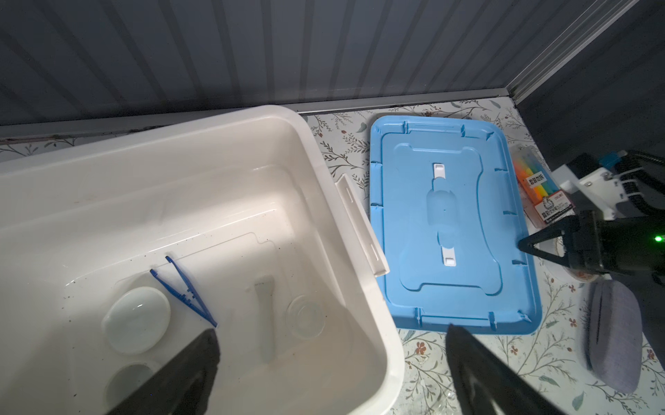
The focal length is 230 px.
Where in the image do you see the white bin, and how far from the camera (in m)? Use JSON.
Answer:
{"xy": [316, 150], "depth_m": 0.202}

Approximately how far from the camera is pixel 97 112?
363 millimetres

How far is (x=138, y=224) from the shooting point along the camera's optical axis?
0.245 metres

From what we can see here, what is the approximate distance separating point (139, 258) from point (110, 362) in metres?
0.108

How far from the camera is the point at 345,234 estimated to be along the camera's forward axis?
183 millimetres

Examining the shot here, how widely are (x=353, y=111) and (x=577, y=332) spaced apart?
0.517 m

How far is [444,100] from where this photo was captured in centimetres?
51.6

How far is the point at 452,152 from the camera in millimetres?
451

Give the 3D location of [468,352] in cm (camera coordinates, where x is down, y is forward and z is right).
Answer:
(4.7, 8.0, 4.7)

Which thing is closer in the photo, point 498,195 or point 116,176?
point 116,176

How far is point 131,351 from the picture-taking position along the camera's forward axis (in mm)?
253

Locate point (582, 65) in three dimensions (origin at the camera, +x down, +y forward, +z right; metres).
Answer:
(-0.270, 0.471, 0.505)

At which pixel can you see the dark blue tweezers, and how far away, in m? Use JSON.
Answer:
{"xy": [200, 308], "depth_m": 0.291}

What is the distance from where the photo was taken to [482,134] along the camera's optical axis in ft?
1.536

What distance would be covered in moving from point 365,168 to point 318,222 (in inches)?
8.42

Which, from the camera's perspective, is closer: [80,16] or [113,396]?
[113,396]

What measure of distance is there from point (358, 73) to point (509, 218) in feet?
1.213

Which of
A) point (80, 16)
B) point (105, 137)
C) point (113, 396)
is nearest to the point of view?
point (113, 396)

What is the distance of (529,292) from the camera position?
0.381 m
